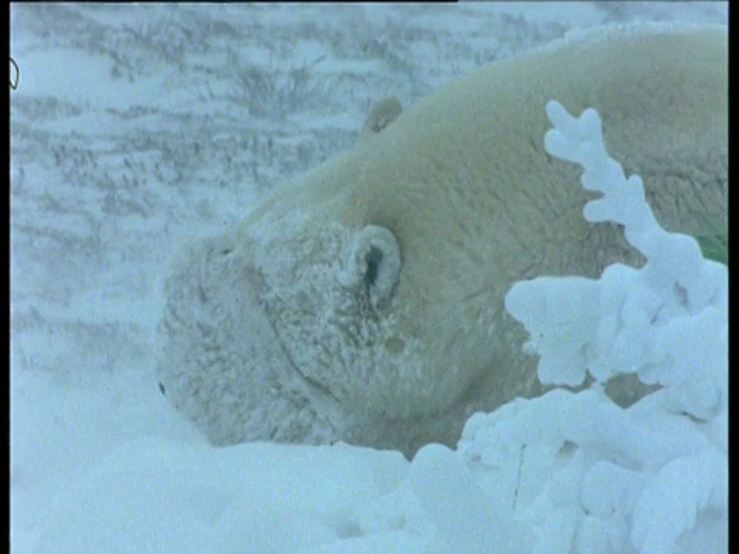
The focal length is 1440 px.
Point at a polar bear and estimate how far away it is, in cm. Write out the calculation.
Location: (436, 246)
Edge pixels: (182, 408), (727, 62)
Span in pixels = sqrt((727 - 182)**2 + (408 - 62)**2) = 646 px
Actual span ~ 88.0 cm
Distance = focal length * actual span / span in pixels = 1440 * 88.0 / 646 = 196.2 cm
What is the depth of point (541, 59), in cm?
196.0
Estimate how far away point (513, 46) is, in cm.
201.9
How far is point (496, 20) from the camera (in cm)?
206.3
